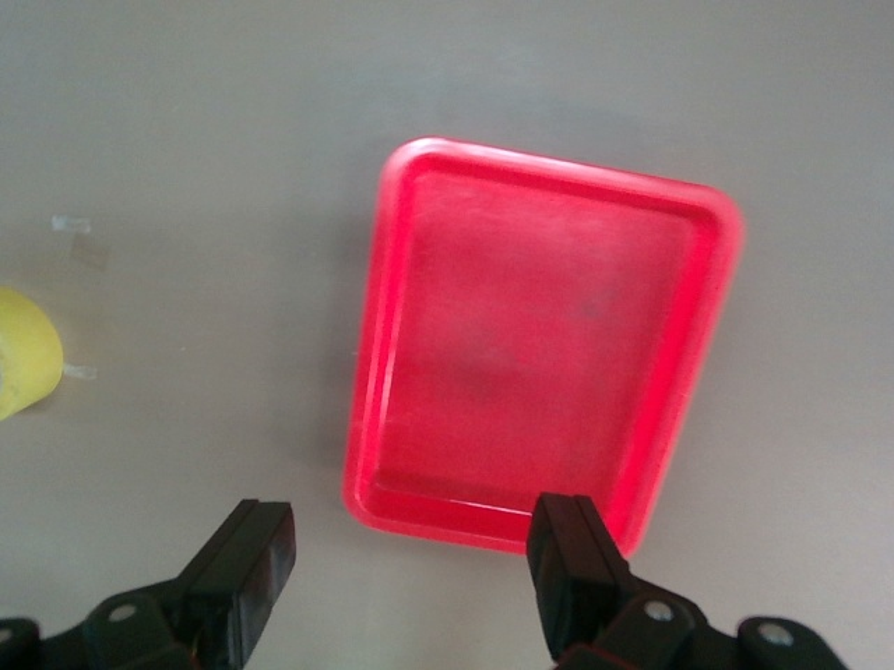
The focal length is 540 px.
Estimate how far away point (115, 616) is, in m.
0.10
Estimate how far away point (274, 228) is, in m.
0.43
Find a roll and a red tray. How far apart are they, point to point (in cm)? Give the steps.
Roll: at (25, 349), depth ≈ 44.1 cm
Red tray: at (544, 335), depth ≈ 44.6 cm
Difference across the image ≈ 42.7 cm
Depth difference = 44.6 - 44.1 = 0.5 cm
Total distance = √(difference across the image² + depth difference²) = √(42.7² + 0.5²) = 42.7 cm
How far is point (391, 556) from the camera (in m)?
0.52
